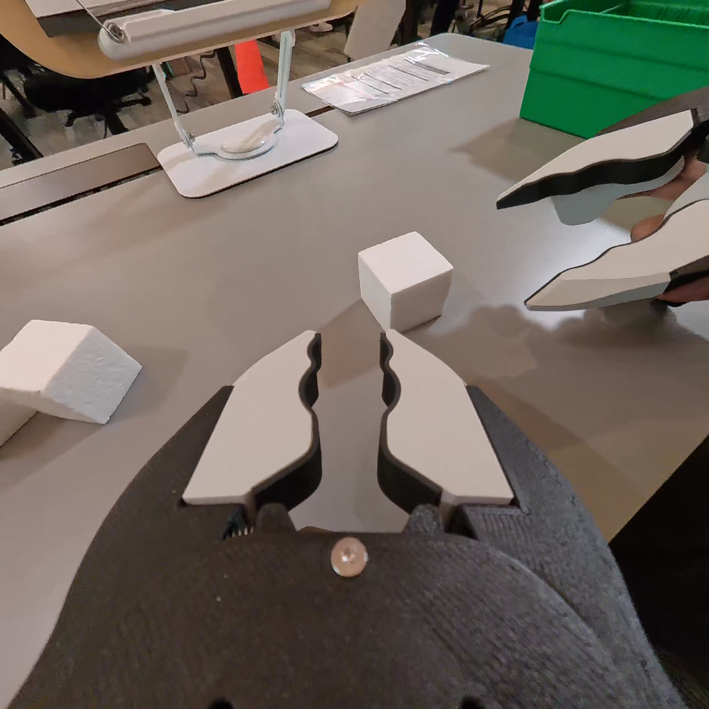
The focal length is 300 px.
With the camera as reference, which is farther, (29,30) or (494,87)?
(494,87)

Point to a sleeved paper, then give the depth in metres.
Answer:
(395,76), 0.536 metres

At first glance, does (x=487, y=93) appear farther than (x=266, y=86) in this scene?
No

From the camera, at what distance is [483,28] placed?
2.50 m

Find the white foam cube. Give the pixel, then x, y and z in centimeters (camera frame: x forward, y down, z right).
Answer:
(404, 284), at (19.5, -4.6, 3.3)

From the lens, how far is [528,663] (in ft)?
0.13

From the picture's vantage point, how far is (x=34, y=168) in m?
0.44

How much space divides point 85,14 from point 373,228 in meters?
0.28

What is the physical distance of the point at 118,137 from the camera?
1.574ft

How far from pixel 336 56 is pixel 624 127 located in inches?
156.66

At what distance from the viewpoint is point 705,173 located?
0.526 feet

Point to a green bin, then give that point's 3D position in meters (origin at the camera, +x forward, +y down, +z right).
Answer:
(613, 65), at (0.310, -0.301, 0.271)

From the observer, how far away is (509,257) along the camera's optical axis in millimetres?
269

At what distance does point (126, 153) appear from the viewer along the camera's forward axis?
44.5cm

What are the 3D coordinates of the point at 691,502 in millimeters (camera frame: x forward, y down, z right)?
(181, 90, 205)

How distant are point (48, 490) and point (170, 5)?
15.16 inches

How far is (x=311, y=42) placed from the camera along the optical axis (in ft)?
10.78

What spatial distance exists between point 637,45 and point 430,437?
462mm

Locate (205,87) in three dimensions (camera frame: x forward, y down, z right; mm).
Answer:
(2742, -2460, -1377)

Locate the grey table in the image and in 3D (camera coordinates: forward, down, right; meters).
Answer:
(230, 245), at (0.307, -0.112, -0.128)

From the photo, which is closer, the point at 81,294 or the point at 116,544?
the point at 116,544
